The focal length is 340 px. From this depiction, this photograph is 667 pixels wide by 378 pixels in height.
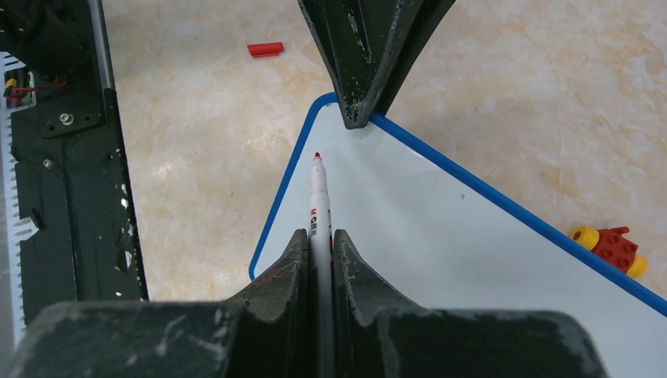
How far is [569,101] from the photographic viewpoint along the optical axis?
38.9 cm

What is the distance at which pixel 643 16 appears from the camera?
415 mm

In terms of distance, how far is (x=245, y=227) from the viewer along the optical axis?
1.187ft

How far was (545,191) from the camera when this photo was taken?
1.195 feet

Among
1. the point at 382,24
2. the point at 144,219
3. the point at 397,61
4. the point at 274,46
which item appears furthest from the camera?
the point at 274,46

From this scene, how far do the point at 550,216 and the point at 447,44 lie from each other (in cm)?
23.0

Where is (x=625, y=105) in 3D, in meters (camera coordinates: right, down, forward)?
(0.336, -0.099, 0.387)

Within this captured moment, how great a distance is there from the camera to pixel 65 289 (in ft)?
1.13

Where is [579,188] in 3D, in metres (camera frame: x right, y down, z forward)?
(0.266, -0.003, 0.365)

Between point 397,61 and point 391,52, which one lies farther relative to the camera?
point 397,61

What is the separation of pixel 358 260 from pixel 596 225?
0.37 meters

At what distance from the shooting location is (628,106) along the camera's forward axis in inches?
15.22

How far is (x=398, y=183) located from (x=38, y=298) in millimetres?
384

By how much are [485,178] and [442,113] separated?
0.09m

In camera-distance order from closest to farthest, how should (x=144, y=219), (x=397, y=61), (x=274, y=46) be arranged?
(x=397, y=61), (x=144, y=219), (x=274, y=46)

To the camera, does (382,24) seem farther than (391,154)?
No

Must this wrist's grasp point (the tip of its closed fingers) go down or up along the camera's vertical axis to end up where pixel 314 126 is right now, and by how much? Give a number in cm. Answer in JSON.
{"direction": "up", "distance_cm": 6.0}

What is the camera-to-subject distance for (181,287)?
1.143 ft

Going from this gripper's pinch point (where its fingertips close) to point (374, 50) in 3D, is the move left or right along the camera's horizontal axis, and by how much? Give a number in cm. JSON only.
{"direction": "right", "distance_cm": 2.4}

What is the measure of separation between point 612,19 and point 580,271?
1.367ft

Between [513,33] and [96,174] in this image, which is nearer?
[96,174]

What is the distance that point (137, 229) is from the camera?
364 mm

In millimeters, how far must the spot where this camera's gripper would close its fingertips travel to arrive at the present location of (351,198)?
66

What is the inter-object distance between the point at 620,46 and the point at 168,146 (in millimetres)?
548

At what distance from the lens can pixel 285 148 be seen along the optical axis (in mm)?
382

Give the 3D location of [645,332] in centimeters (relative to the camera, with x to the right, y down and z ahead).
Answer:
(14.6, 6.6, 15.8)

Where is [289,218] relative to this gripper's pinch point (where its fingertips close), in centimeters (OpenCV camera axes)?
(-2.9, -0.1, 10.0)
